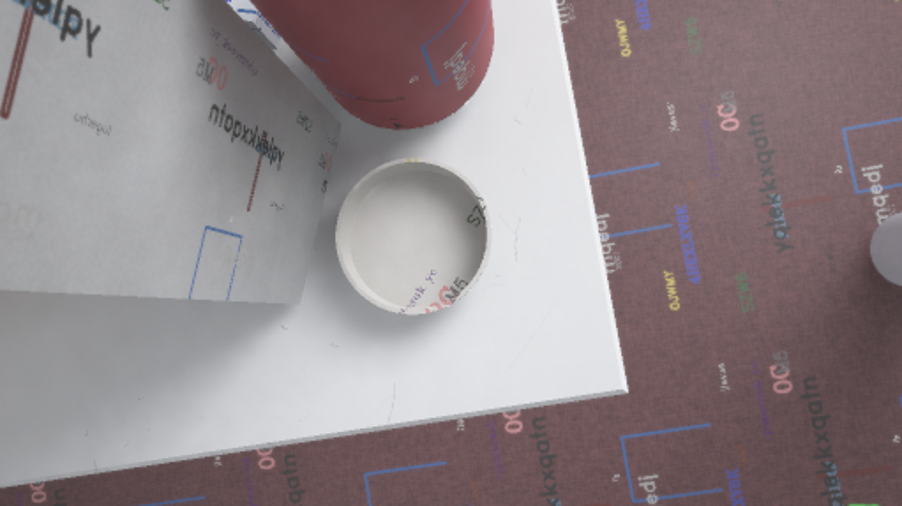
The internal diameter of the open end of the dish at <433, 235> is 0.05 meters.
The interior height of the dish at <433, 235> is 0.01 meters.
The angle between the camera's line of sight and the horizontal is 82°.
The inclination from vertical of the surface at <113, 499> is 90°.
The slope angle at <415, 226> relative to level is 0°.
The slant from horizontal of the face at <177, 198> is 90°.
